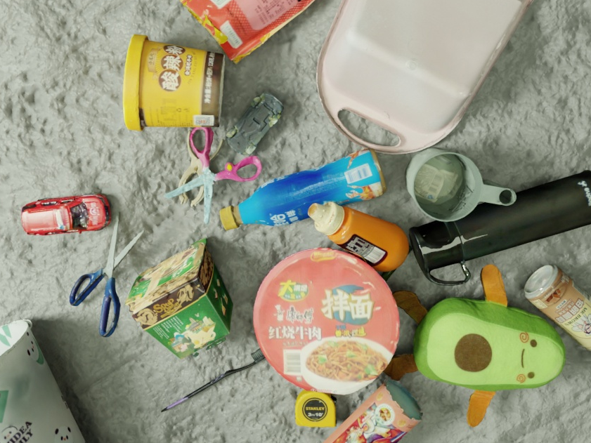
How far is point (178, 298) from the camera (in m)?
0.806
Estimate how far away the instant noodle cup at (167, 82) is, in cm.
80.9
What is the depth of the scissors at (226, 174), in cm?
84.1
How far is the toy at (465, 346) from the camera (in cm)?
85.3
